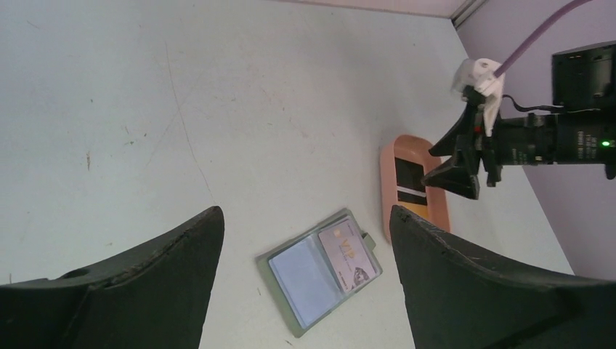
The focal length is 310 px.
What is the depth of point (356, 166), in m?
0.50
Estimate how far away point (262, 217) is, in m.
0.41
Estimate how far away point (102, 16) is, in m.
0.42
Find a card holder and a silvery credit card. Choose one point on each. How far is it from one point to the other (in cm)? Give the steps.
Card holder: pixel (296, 268), depth ≈ 40.3 cm
Silvery credit card: pixel (341, 235), depth ≈ 44.0 cm
Gap across the image ≈ 7.1 cm
Depth gap = 44.0 - 40.3 = 3.7 cm
Total distance = sqrt(gap across the image^2 + depth gap^2) = sqrt(7.1^2 + 3.7^2) = 8.0 cm
